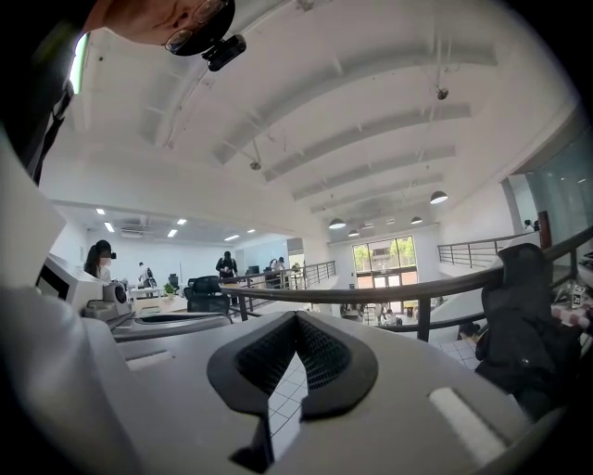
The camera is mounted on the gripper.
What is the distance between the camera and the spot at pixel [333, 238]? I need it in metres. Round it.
6.19
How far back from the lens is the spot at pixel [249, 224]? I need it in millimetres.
3371
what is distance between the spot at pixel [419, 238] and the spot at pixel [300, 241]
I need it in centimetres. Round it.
479
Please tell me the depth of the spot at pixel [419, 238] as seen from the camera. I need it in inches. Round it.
178
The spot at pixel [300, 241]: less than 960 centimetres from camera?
Yes.
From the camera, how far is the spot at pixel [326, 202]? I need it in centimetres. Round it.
539
